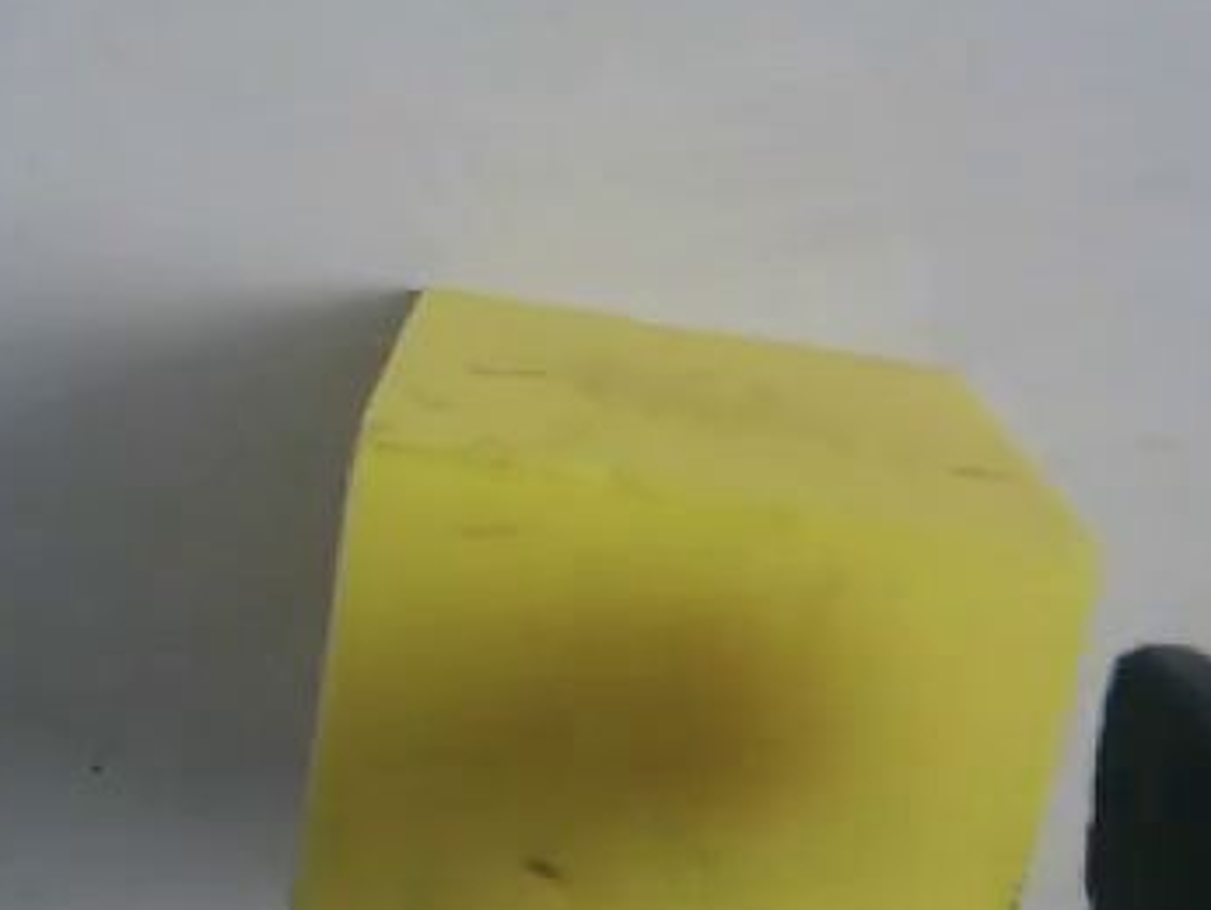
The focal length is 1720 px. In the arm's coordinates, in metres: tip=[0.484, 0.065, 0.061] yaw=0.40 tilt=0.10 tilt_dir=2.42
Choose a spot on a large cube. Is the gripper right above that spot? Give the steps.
Large cube: at (708, 621)
Where the gripper would land: (539, 648)
Error right in the image ≈ 0.013 m
Error up in the image ≈ 0.003 m
Image right, in the arm's axes = (cos(yaw), sin(yaw)) = (cos(0.40), sin(0.40)) = (0.921, 0.389)
Image up, in the arm's axes = (-sin(yaw), cos(yaw)) = (-0.389, 0.921)
Move = error right · image right + error up · image up = 0.013 · (0.921, 0.389) + 0.003 · (-0.389, 0.921) = (0.011, 0.008) m
Goal = tip + move = (0.484, 0.065) + (0.011, 0.008) = (0.495, 0.073) m
Length of the move = √(0.011² + 0.008²) = 0.014 m
Lined up (within 0.02 m)? 0.014 < 0.02, so yes
